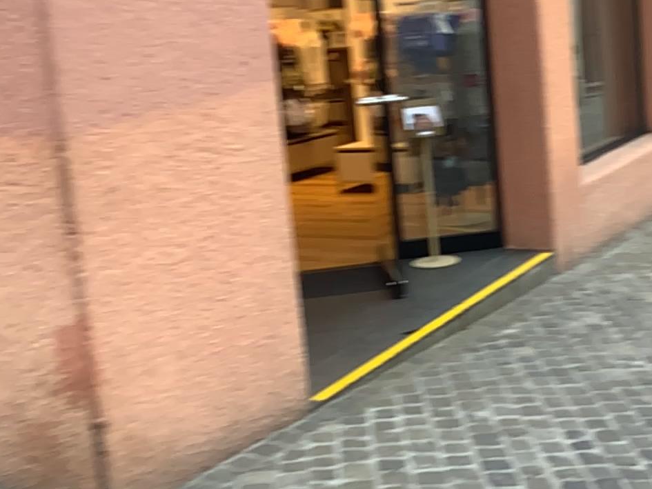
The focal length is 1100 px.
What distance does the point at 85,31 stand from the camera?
2.95 meters

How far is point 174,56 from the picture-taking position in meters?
3.29

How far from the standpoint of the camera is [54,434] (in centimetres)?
317

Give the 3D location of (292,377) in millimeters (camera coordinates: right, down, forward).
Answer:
(-110, 454, 3830)

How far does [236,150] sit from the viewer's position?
356 cm

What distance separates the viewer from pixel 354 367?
4.30 meters

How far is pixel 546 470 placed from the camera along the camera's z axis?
129 inches

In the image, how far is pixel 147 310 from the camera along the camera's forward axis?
127 inches

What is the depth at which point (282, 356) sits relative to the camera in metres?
3.78

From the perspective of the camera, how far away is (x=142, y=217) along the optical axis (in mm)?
3205
